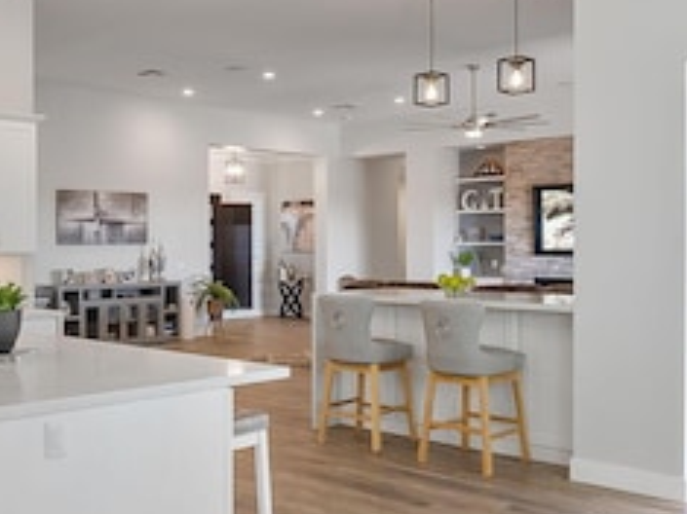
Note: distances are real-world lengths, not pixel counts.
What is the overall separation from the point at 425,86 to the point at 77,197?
18.7 ft

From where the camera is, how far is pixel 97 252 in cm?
1077

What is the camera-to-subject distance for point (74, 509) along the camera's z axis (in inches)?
109

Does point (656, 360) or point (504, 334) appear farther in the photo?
point (504, 334)

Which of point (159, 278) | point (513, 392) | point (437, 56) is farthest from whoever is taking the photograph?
point (159, 278)

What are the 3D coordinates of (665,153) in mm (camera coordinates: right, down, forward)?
(1550, -513, 4698)

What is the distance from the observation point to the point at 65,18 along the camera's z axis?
745 centimetres

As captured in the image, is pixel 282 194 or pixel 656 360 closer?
pixel 656 360

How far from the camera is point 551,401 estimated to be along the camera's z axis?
18.1ft

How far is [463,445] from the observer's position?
5756 mm

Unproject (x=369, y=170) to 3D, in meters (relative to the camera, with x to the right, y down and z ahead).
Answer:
(0.38, -1.43, 15.32)

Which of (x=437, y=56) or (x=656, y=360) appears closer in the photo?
(x=656, y=360)

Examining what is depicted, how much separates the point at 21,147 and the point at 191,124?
5.78 meters

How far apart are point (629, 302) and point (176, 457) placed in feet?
8.82

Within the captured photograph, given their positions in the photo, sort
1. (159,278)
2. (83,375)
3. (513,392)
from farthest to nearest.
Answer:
(159,278)
(513,392)
(83,375)

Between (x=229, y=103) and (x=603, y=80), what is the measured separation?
775 cm

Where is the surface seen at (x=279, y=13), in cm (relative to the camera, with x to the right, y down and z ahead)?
(-54, -200, 750)

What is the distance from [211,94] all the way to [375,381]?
6.41m

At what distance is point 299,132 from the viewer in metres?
13.4

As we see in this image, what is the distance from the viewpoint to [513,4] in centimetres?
757

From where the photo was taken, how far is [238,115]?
12.6 m

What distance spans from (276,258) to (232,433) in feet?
40.7

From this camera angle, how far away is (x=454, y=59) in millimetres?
9780
